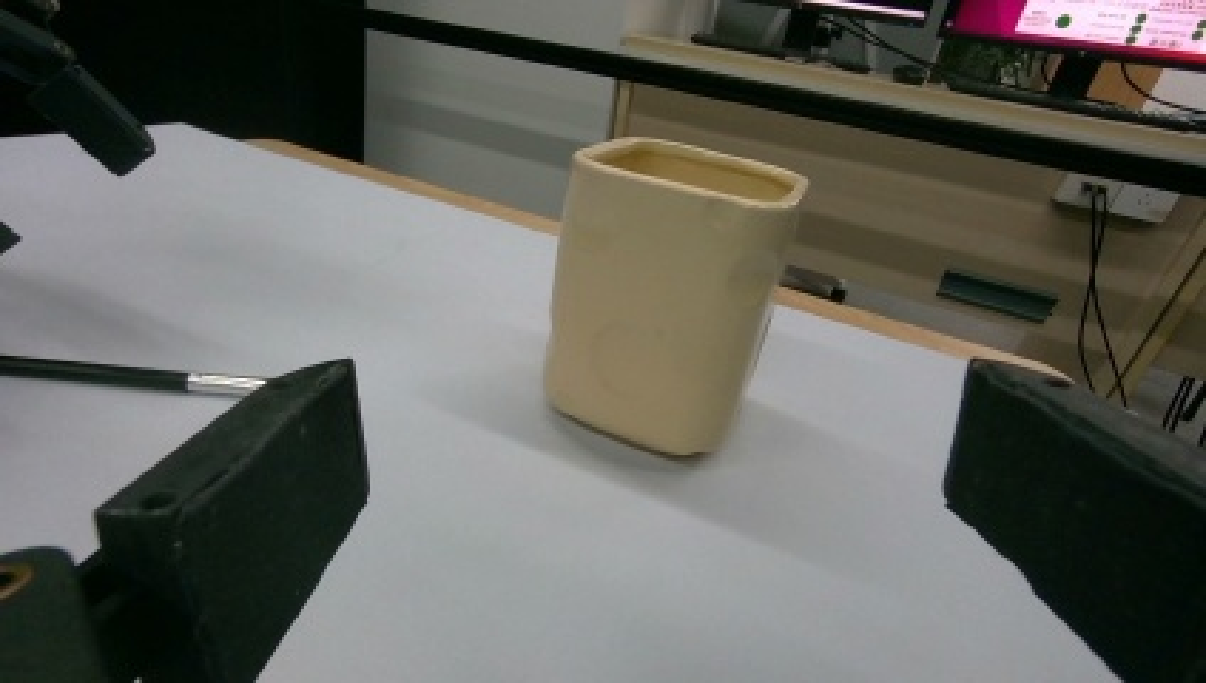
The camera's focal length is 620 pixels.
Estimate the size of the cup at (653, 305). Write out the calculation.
True size ≈ 12.9 cm
Edge pixels: (618, 435), (696, 149)
Apparent size = sqrt((696 - 618)^2 + (435 - 149)^2) = 296 px
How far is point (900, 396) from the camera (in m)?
0.327
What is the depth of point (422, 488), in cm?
21.5
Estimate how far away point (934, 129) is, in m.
0.947
